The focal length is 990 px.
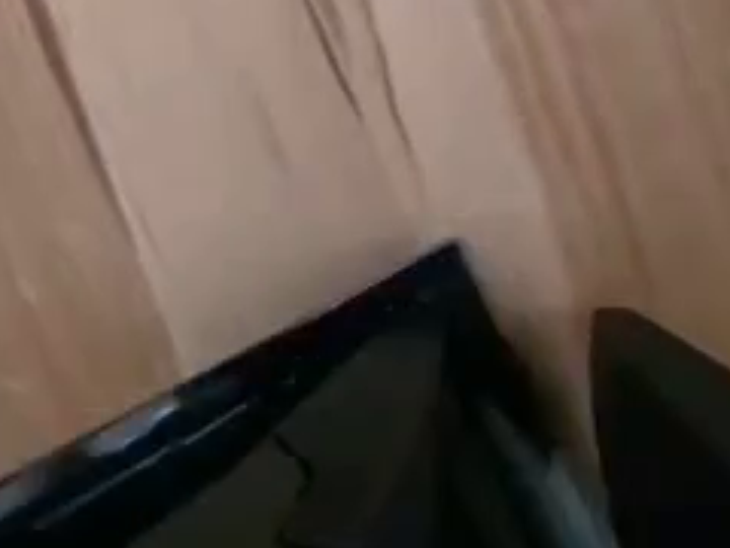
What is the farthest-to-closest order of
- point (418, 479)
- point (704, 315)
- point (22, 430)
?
point (22, 430) → point (704, 315) → point (418, 479)

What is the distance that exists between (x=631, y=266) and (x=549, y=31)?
0.090ft

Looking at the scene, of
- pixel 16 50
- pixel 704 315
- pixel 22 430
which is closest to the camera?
pixel 704 315

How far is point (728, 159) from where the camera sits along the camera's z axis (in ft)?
0.33

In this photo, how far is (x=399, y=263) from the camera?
119 mm

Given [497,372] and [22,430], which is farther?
[22,430]

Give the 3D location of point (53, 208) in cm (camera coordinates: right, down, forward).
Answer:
(-4.2, -0.9, 13.9)

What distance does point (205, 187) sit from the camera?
4.99 inches

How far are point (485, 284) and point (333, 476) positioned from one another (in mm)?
51

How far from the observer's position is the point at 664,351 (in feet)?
0.30

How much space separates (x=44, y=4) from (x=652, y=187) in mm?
80

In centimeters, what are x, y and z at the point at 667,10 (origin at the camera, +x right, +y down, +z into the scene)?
(3.1, -2.7, 9.7)

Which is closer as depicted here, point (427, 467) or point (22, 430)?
point (427, 467)

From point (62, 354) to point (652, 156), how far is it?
9.0 centimetres

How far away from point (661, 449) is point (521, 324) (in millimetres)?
36

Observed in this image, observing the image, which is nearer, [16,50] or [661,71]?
[661,71]

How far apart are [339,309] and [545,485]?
31 millimetres

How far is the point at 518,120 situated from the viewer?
0.353ft

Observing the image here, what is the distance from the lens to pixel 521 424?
118 millimetres

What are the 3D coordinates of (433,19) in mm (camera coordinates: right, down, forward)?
(8, -28, 108)

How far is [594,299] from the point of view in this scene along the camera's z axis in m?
0.11

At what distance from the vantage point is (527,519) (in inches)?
4.49

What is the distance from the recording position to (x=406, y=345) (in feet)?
0.31
